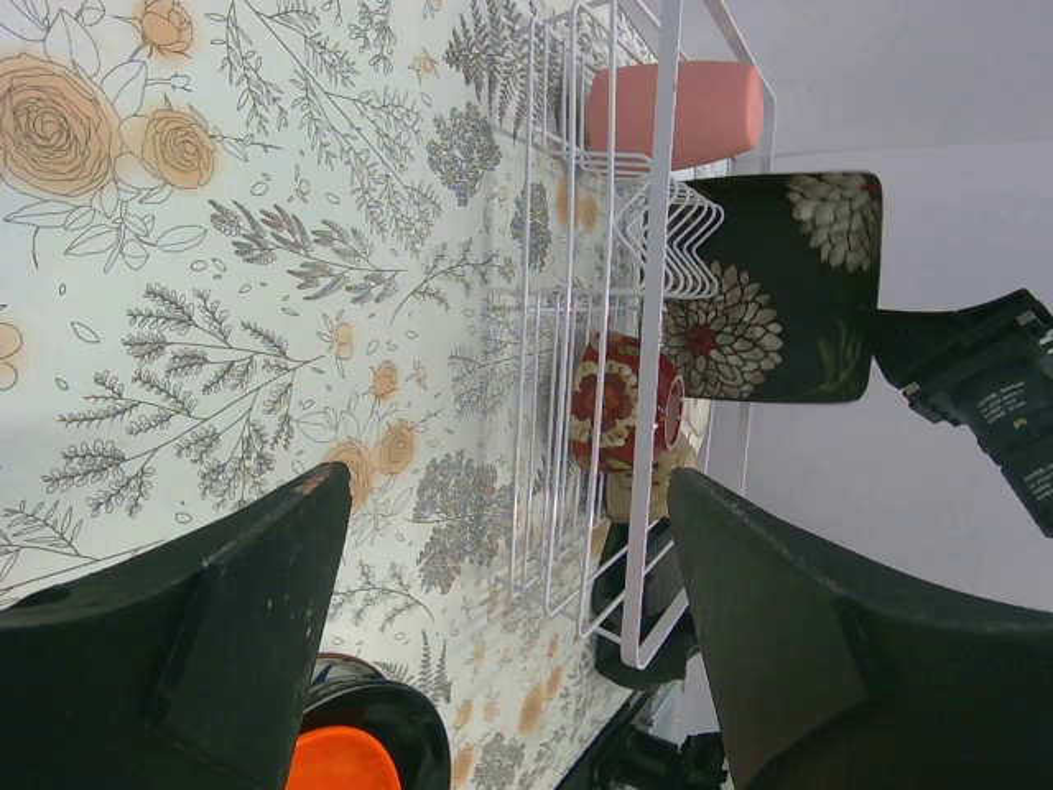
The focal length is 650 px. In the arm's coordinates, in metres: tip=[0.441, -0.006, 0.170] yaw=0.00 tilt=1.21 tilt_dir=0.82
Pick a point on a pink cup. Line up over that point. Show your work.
Pink cup: pixel (718, 127)
Going straight down, the gripper lands at: (131, 425)
Gap right in the picture ≈ 0.318 m
Gap up in the picture ≈ 0.161 m
Picture right, in the arm's axes = (cos(yaw), sin(yaw)) = (cos(0.00), sin(0.00)) = (1.000, 0.000)
Picture up, in the arm's axes = (-sin(yaw), cos(yaw)) = (0.000, 1.000)
Move = gap right × picture right + gap up × picture up = 0.318 × (1.000, 0.000) + 0.161 × (0.000, 1.000) = (0.318, 0.161) m
New position = tip + move = (0.441, -0.006) + (0.318, 0.161) = (0.759, 0.155) m
Distance to move = √(0.318² + 0.161²) = 0.356 m
Already lined up (within 0.02 m)? 0.356 ≥ 0.02, so no
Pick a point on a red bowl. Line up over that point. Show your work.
Red bowl: pixel (619, 420)
Going straight down, the gripper lands at: (131, 425)
Gap right in the picture ≈ 0.314 m
Gap up in the picture ≈ -0.036 m
Picture right, in the arm's axes = (cos(yaw), sin(yaw)) = (cos(0.00), sin(0.00)) = (1.000, 0.000)
Picture up, in the arm's axes = (-sin(yaw), cos(yaw)) = (0.000, 1.000)
Move = gap right × picture right + gap up × picture up = 0.314 × (1.000, 0.000) + (-0.036) × (0.000, 1.000) = (0.314, -0.036) m
New position = tip + move = (0.441, -0.006) + (0.314, -0.036) = (0.755, -0.042) m
Distance to move = √(0.314² + (-0.036)²) = 0.316 m
Already lined up (within 0.02 m)? 0.316 ≥ 0.02, so no
